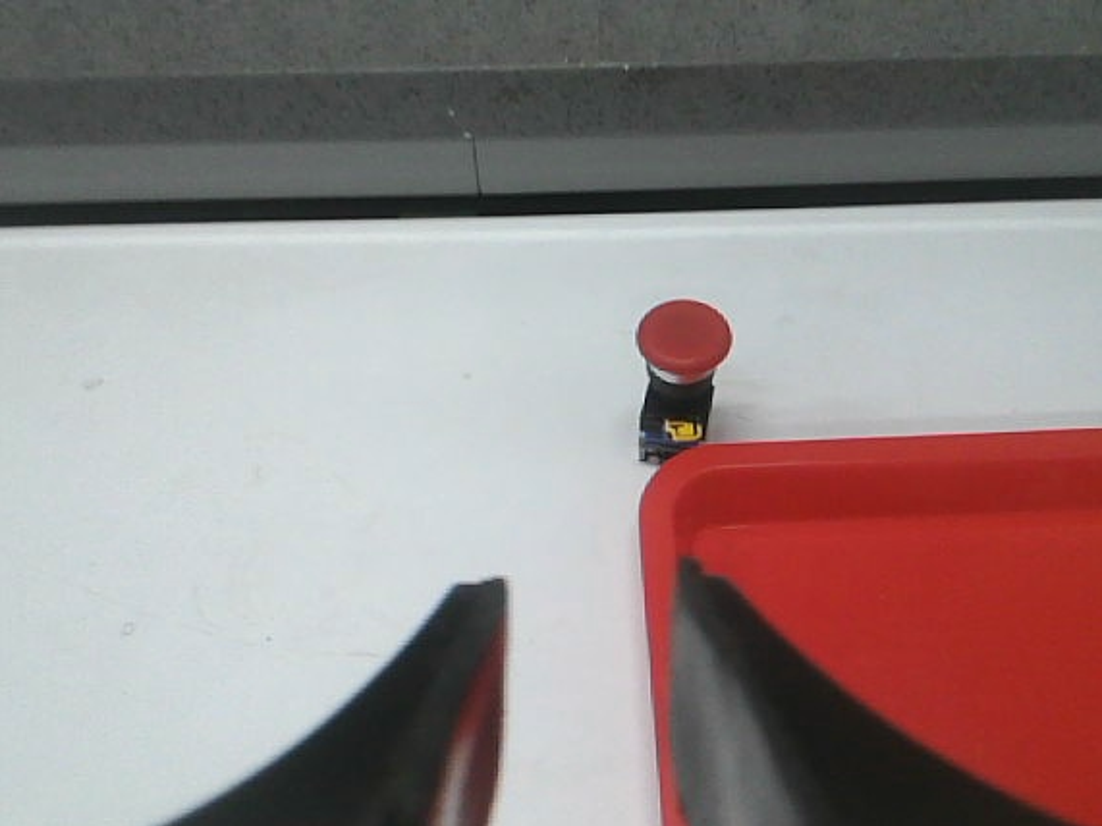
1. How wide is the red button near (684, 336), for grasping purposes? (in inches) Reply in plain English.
The red button near (684, 336) has a width of 1.5 inches.
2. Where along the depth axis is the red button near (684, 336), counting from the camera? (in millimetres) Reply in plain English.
The red button near (684, 336) sits 379 millimetres from the camera.
